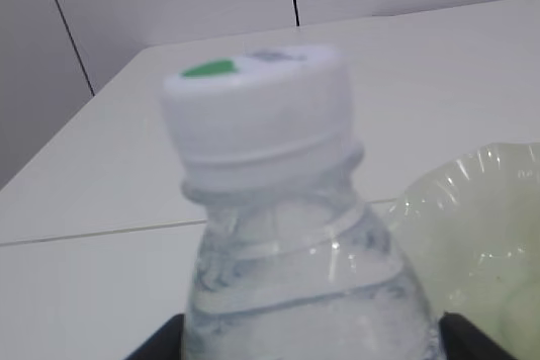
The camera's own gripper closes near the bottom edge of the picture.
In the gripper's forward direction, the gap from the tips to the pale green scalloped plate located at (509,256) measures 165 mm.
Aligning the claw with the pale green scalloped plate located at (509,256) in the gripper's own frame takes 114 mm right and 53 mm down.
